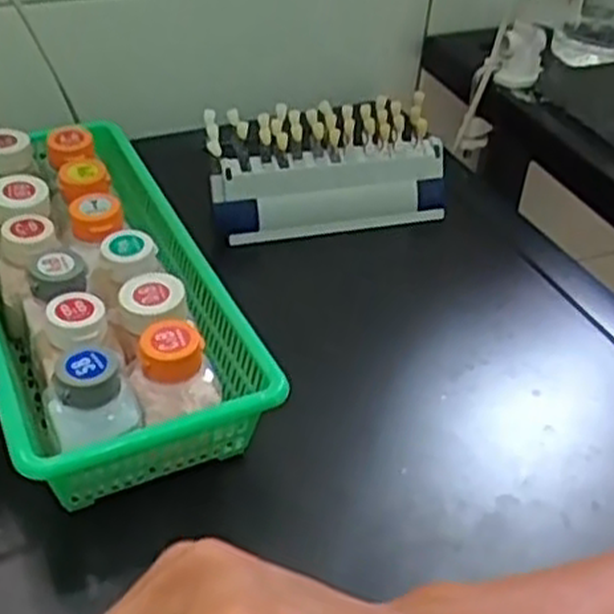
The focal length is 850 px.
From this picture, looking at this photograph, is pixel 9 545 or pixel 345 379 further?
pixel 345 379

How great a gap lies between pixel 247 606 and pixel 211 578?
14mm

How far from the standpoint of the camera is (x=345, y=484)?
0.472 m

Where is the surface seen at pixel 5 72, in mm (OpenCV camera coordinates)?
(-238, -186, 671)

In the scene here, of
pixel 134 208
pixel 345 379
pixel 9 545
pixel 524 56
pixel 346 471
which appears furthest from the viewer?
pixel 524 56

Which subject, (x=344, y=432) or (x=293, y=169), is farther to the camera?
(x=293, y=169)

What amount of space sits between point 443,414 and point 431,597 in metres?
0.232

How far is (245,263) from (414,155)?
0.154m

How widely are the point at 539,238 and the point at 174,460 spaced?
0.340 metres

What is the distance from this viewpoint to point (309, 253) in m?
0.626

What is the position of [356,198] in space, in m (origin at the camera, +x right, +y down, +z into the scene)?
(0.037, -0.081, 0.632)

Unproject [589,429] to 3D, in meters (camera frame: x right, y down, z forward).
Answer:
(0.164, 0.071, 0.493)

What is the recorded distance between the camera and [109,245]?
482 millimetres

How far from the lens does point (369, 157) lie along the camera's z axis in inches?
24.88

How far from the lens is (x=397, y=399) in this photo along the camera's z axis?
512 millimetres

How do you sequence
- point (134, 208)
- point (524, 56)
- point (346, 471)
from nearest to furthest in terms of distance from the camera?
point (346, 471) < point (134, 208) < point (524, 56)

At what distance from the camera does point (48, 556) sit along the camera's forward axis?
16.27 inches

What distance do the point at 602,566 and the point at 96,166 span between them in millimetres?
381

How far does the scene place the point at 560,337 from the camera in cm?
55.7

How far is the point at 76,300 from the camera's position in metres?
0.439

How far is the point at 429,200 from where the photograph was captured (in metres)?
0.656

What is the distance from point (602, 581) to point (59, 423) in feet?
0.826

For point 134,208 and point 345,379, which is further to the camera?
point 134,208
